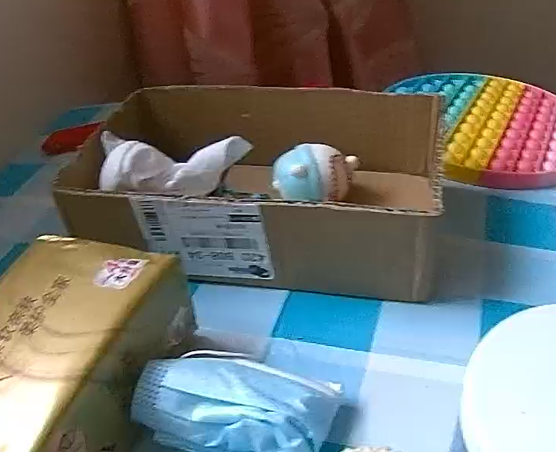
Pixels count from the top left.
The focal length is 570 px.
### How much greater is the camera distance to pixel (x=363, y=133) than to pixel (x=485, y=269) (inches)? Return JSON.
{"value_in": 2.5}

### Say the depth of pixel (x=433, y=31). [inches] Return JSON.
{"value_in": 42.4}

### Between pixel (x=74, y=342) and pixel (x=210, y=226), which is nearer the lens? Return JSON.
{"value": "pixel (x=74, y=342)"}

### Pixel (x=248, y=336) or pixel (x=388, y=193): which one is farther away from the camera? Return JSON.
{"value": "pixel (x=388, y=193)"}

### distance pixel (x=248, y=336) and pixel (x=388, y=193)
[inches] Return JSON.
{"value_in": 5.9}

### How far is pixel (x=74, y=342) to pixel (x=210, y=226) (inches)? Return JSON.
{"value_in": 4.2}

